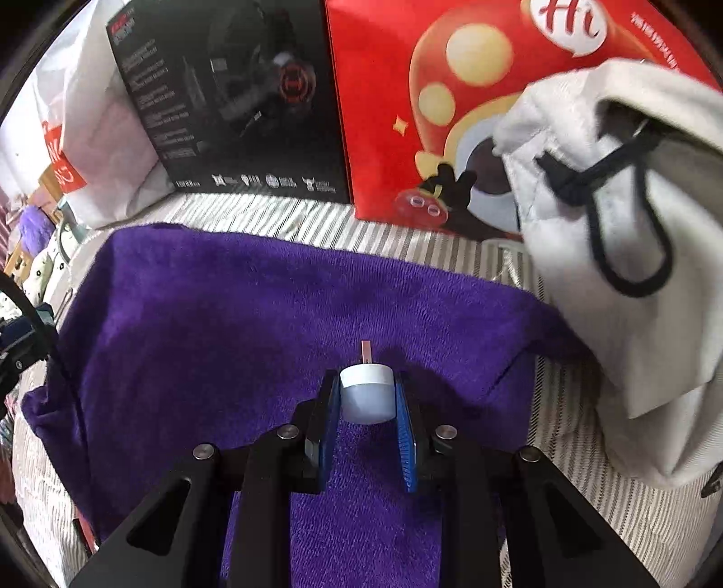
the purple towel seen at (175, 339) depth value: 15.0 cm.
